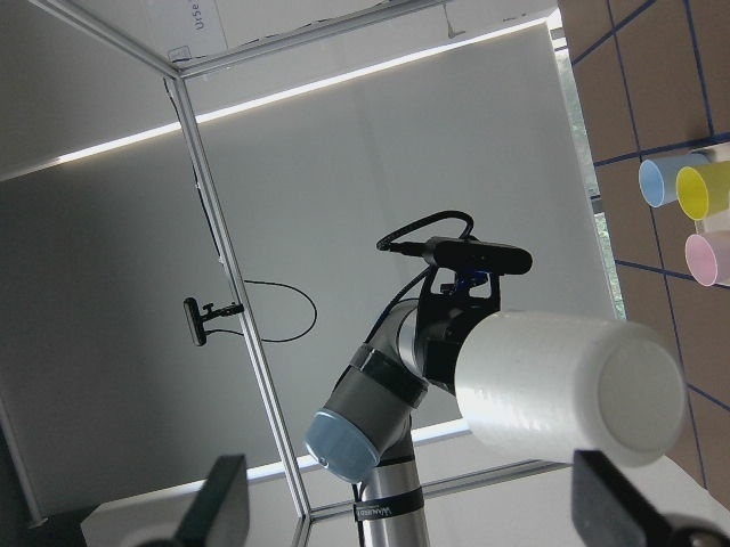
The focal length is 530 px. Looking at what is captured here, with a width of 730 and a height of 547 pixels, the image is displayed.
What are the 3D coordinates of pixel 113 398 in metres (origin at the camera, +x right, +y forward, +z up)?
(-1.266, 2.643, -0.622)

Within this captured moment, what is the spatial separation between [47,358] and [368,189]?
180.8 centimetres

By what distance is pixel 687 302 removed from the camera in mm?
985

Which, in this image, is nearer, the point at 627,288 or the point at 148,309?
the point at 627,288

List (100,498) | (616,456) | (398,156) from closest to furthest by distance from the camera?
(616,456) → (398,156) → (100,498)

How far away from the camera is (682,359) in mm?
1057

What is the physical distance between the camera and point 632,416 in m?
0.218

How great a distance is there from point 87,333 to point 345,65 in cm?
178.8

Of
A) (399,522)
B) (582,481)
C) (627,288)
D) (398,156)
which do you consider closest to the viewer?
(582,481)

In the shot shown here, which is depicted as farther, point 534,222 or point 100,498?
point 100,498

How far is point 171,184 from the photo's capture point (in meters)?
2.475

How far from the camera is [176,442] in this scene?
2.649 metres

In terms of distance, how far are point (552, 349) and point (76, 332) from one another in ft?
9.285

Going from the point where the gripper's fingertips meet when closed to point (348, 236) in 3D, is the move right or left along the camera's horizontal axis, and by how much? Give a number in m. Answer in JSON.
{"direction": "left", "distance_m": 0.101}

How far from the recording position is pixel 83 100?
96.59 inches

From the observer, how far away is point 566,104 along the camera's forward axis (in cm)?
235.5

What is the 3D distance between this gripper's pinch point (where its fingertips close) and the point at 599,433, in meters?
0.098

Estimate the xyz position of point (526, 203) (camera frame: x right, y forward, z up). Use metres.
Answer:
(0.725, 2.419, 0.321)

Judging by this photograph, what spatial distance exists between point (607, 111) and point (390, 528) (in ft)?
3.091

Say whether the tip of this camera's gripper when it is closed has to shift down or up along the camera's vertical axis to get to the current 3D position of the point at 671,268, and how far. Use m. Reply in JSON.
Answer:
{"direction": "up", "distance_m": 0.068}

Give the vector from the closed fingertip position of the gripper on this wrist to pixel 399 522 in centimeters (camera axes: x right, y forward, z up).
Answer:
(2.4, 42.7, -21.8)

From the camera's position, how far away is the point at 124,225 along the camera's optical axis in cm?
252.0

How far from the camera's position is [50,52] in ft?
7.982

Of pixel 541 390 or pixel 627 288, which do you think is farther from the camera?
pixel 627 288

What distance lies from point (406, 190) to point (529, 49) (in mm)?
814

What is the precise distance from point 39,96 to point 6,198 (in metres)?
0.519

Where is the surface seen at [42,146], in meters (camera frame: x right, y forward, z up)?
(-1.533, 2.496, 0.602)
